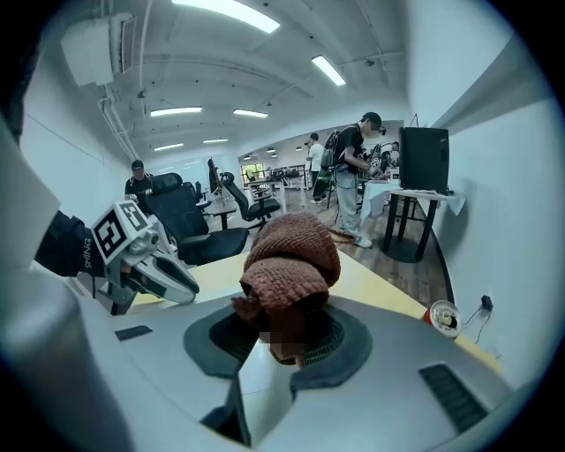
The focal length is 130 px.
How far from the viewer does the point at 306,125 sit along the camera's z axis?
412.8 cm

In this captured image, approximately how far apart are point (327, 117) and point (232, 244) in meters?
4.851

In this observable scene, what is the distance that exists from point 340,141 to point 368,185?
0.563 meters

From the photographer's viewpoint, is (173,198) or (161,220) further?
(173,198)

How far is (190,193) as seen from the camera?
122.3cm

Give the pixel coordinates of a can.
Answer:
[442, 316]

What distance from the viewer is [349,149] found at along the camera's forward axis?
118.4 cm

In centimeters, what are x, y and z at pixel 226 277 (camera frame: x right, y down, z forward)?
(-14.3, 14.2, 32.3)

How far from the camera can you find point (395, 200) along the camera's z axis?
1.068 m

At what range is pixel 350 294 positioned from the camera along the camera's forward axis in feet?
0.737

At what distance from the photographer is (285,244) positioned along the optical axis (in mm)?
71

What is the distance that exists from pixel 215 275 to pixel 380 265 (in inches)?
57.70

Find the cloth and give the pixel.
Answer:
[291,261]

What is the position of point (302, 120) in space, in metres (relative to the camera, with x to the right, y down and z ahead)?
(0.785, -3.758, 4.129)

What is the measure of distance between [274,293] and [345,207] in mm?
1604

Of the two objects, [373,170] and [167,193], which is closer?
[167,193]

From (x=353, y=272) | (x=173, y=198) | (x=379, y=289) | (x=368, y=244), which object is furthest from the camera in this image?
(x=368, y=244)

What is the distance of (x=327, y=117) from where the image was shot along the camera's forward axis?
3.612m

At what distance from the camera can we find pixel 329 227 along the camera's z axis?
2085 millimetres
